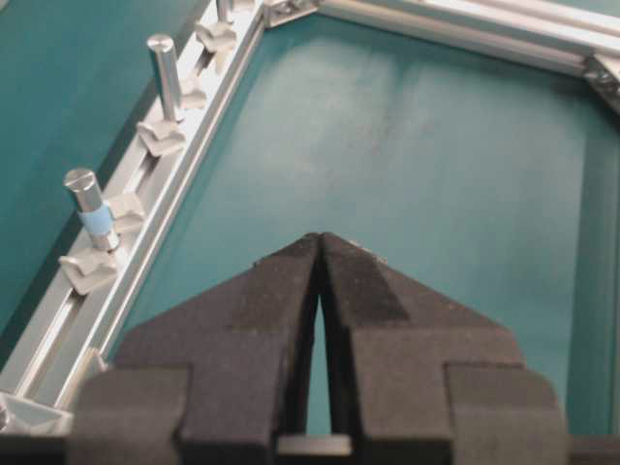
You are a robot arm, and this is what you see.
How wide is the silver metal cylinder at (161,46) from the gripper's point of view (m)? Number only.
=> 0.011
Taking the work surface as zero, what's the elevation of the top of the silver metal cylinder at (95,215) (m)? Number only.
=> 0.082
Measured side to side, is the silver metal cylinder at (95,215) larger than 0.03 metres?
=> no
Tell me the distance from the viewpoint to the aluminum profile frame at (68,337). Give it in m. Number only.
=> 0.270
